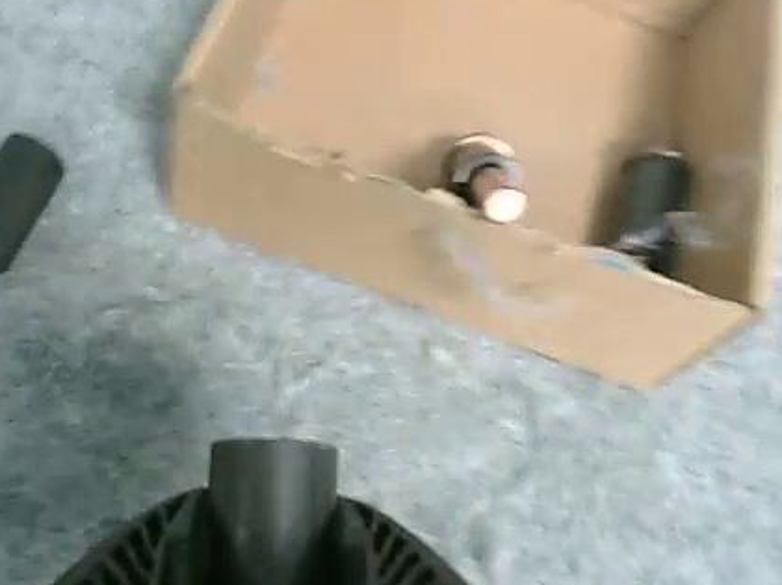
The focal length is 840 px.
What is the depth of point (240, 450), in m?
0.122
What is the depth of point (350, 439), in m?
0.219
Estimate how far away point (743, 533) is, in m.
0.230
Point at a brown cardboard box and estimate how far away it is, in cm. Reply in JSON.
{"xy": [368, 39], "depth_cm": 28.0}
